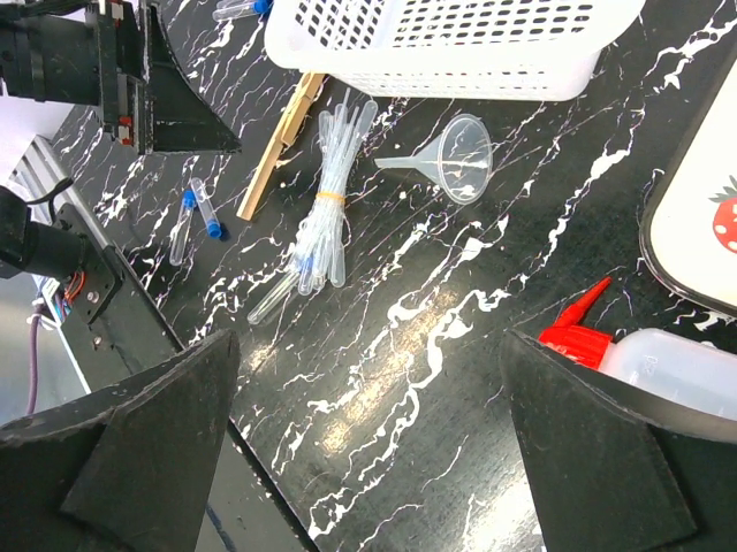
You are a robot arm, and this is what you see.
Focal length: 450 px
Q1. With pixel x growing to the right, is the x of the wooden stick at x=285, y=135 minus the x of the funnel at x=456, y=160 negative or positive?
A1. negative

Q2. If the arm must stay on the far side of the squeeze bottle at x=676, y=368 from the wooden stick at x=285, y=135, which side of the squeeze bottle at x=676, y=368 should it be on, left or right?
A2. right

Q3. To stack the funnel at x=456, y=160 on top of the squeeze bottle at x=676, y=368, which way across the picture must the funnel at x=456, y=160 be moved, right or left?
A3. right

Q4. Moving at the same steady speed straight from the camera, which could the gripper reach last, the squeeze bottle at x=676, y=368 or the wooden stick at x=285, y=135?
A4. the wooden stick

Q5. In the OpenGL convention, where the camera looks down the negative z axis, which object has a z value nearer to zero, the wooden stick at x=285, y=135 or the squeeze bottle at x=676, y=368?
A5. the squeeze bottle

